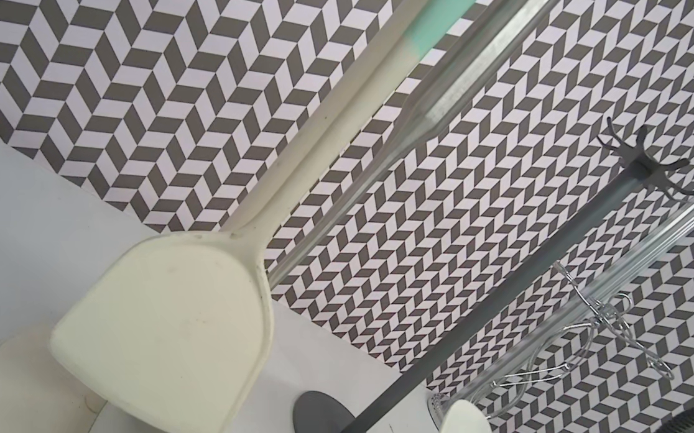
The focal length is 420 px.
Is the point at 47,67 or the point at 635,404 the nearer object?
the point at 47,67

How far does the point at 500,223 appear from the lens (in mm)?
712

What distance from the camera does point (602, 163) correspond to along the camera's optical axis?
720mm

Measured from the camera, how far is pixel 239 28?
1.480ft

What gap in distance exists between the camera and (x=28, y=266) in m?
0.33

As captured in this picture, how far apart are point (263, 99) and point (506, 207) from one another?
41.8 centimetres

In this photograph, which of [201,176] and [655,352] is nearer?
[201,176]

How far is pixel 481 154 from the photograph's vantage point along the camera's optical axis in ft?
2.07

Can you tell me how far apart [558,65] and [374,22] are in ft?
0.88

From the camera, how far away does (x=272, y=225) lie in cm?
20.9

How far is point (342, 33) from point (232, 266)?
1.151ft

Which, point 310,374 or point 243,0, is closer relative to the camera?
point 243,0

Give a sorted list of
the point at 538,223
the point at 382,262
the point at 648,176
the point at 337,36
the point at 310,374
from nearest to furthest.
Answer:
the point at 648,176
the point at 337,36
the point at 310,374
the point at 382,262
the point at 538,223

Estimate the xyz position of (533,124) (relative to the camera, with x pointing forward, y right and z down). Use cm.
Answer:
(63.7, 26.0, -11.6)

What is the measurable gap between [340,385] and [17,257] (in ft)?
1.37

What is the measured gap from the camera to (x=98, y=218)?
444 mm

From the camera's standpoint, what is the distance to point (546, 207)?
728 mm

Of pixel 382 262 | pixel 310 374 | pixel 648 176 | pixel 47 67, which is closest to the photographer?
pixel 648 176

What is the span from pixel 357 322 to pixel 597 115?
462 millimetres

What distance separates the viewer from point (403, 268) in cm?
68.8

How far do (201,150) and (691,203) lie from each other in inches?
34.43

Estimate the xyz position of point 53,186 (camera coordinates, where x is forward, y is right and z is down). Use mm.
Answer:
(430, -312, -28)

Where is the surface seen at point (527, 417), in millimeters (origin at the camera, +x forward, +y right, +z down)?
(850, 372, 391)
